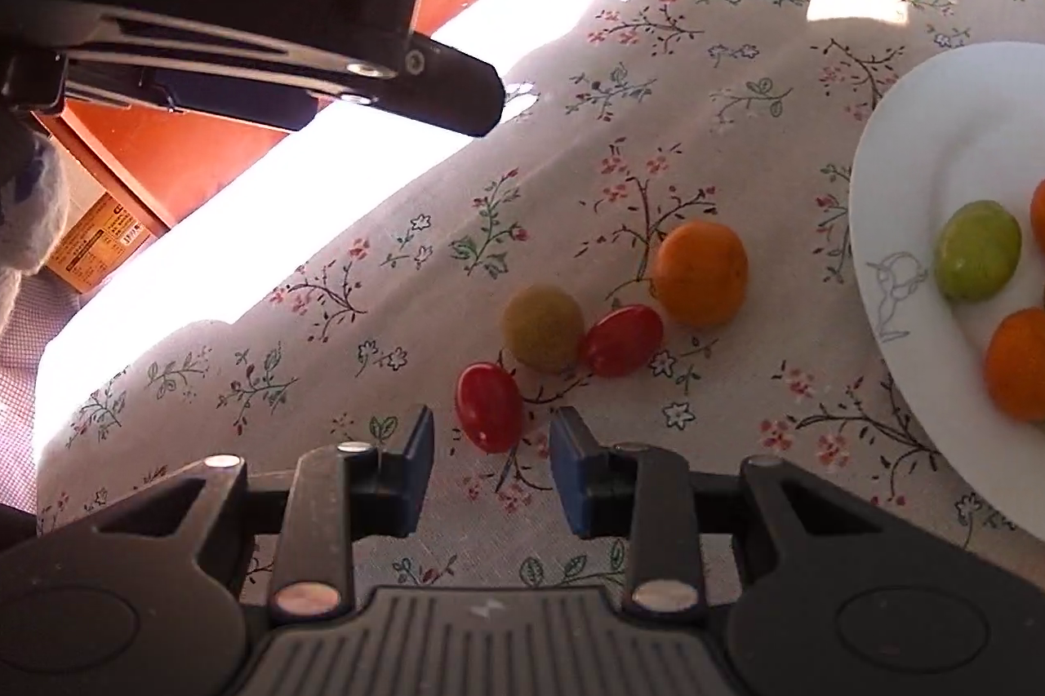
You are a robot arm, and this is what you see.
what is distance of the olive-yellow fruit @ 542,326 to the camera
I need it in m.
0.19
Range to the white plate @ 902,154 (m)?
0.17
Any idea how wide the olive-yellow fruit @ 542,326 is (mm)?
27
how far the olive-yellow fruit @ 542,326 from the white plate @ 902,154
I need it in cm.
14
